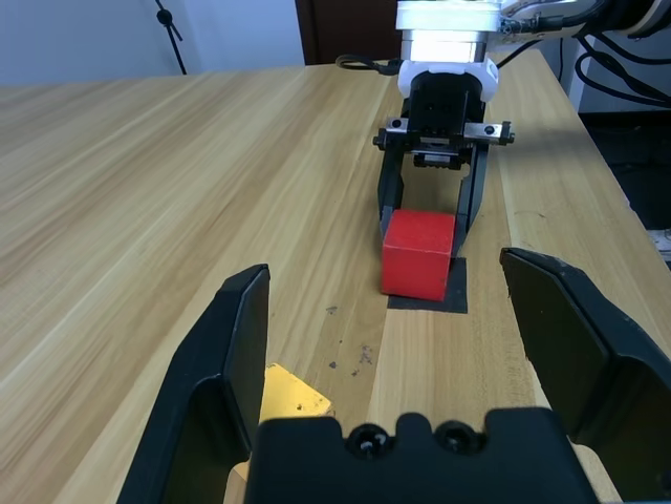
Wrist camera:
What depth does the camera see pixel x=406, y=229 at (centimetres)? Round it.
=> 26 cm
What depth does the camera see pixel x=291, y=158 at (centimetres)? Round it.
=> 45 cm
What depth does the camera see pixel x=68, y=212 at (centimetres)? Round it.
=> 42 cm
